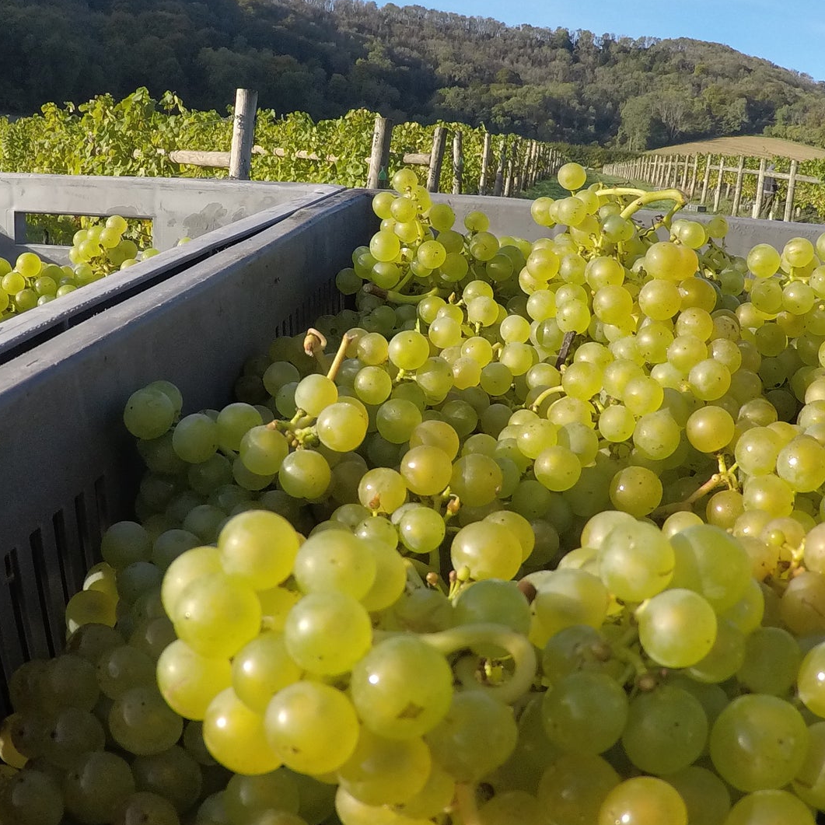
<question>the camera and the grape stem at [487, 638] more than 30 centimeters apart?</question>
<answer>no</answer>
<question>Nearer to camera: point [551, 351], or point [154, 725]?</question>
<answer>That's point [154, 725].</answer>
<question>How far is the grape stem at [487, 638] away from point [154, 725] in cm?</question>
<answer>They're about 6.0 centimeters apart.</answer>
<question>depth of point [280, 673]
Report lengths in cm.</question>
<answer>The depth is 17.6 centimeters.</answer>
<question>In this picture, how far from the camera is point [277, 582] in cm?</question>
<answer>Roughly 18.3 centimeters.</answer>
